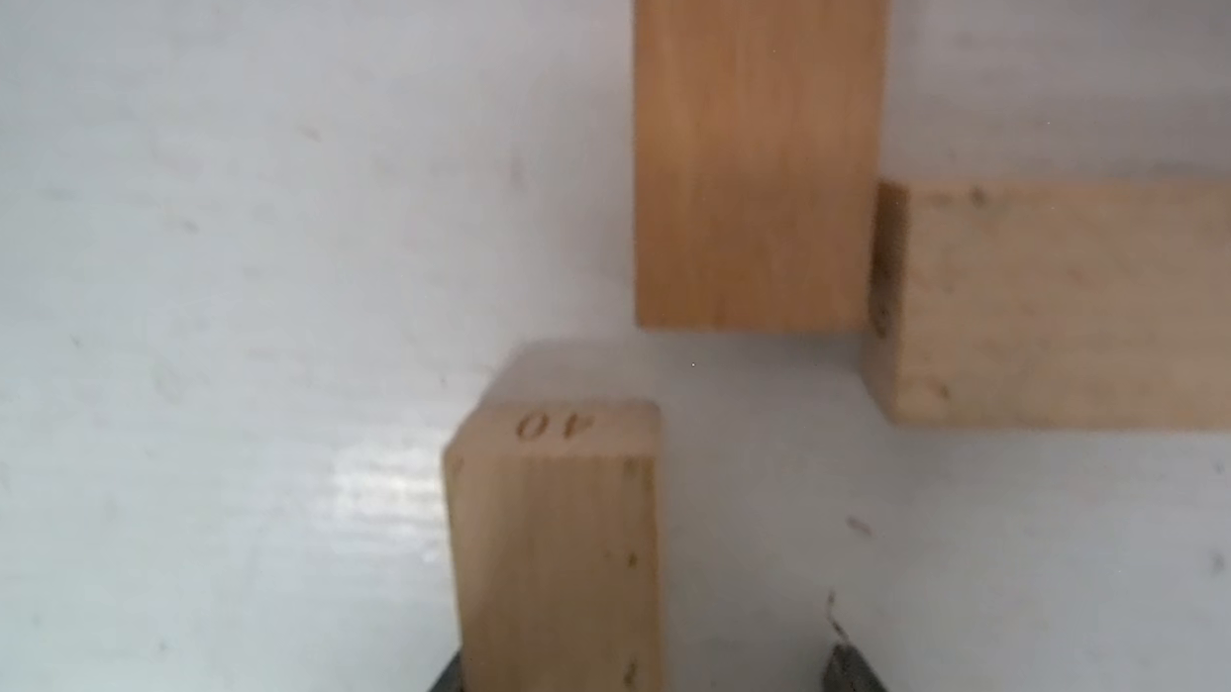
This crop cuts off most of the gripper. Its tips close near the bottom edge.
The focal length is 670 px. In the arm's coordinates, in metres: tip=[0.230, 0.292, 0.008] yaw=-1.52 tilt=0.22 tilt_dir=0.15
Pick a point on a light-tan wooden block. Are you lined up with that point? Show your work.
Light-tan wooden block: pixel (1067, 305)
Where the gripper would land: (655, 686)
Error right in the image ~ 0.040 m
Error up in the image ~ 0.056 m
Image right, in the arm's axes = (cos(yaw), sin(yaw)) = (cos(-1.52), sin(-1.52)) = (0.051, -0.999)
Image up, in the arm's axes = (-sin(yaw), cos(yaw)) = (0.999, 0.051)
Move = error right * image right + error up * image up = 0.040 * (0.051, -0.999) + 0.056 * (0.999, 0.051) = (0.058, -0.037) m
Goal = tip + move = (0.230, 0.292) + (0.058, -0.037) = (0.288, 0.255) m
Length of the move = sqrt(0.058**2 + (-0.037)**2) = 0.069 m
Lined up (within 0.02 m)? 0.069 >= 0.02, so no
